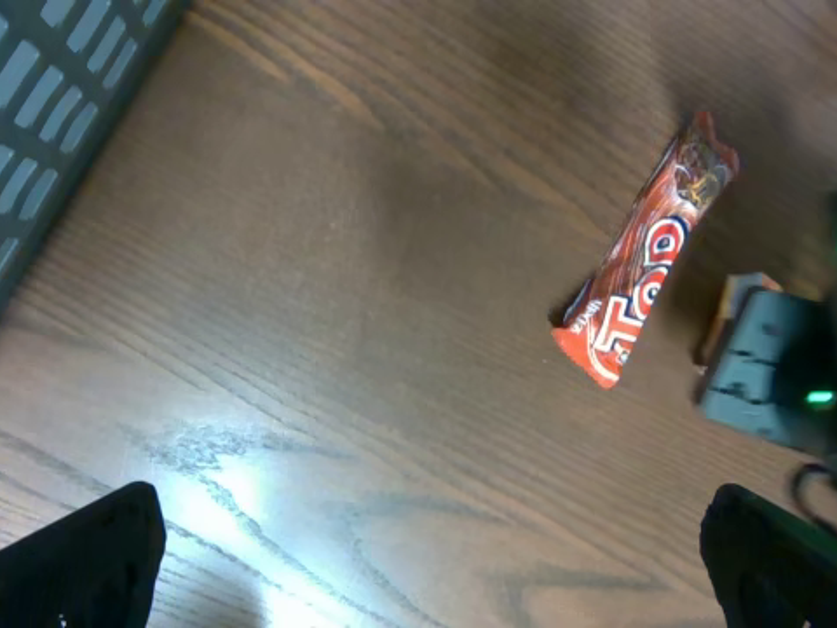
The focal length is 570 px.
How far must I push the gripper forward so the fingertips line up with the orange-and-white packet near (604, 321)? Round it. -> approximately 0.22 metres
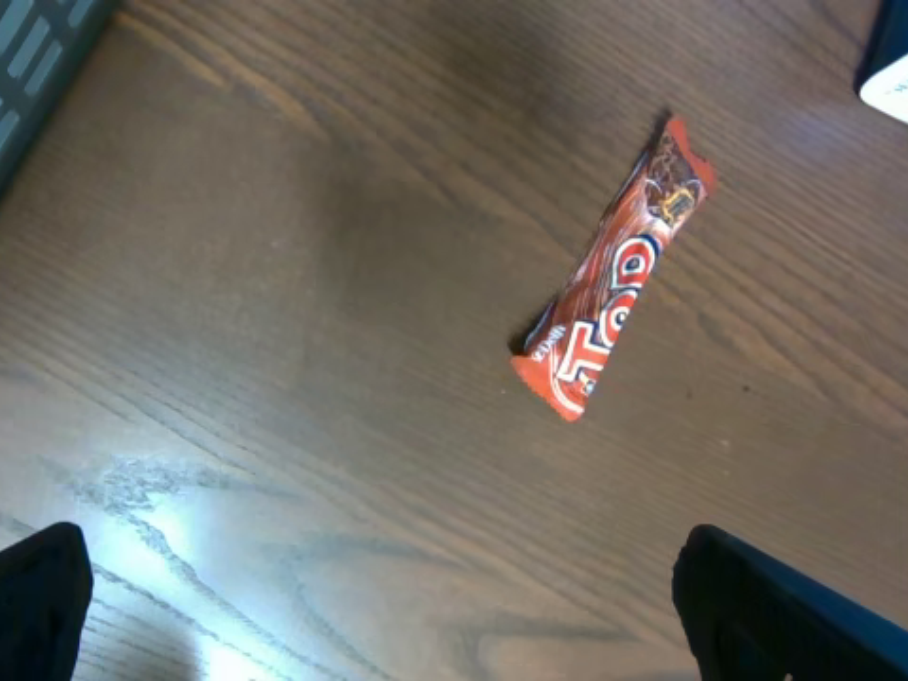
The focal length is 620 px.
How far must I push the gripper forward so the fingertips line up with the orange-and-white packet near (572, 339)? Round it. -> approximately 0.23 metres
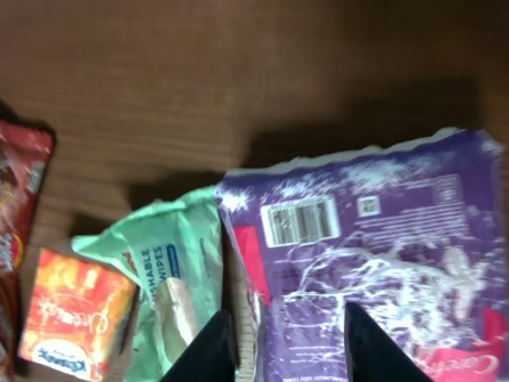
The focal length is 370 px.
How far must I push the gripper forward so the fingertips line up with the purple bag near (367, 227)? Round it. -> approximately 0.06 metres
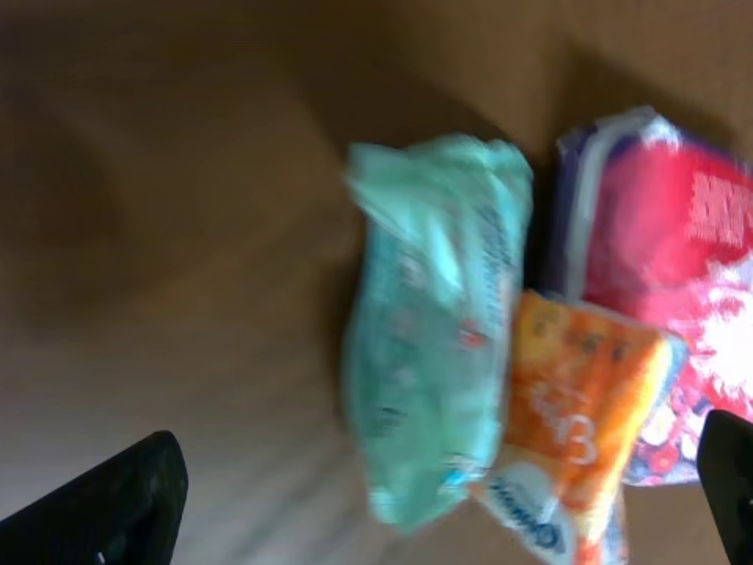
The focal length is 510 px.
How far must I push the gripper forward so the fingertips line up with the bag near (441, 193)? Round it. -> approximately 0.06 metres
